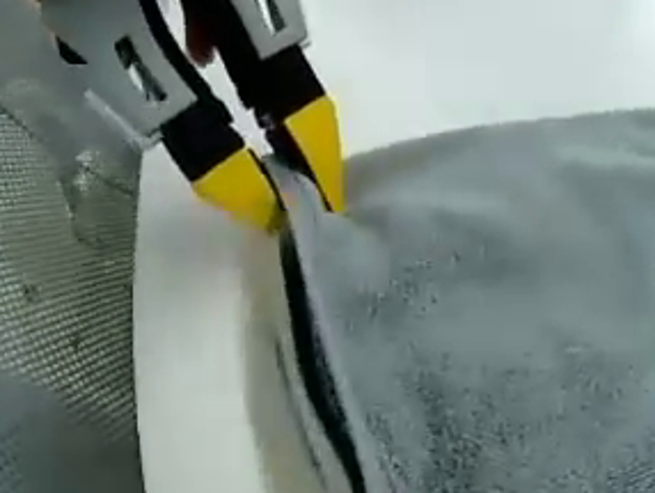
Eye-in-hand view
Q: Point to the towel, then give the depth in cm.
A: (605, 310), 15.5 centimetres
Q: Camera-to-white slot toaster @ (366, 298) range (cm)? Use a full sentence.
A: I'd need a view that shows the white slot toaster, and this one doesn't.
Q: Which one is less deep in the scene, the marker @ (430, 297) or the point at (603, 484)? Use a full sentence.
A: I can't answer that: there isn't a marker in the photo.
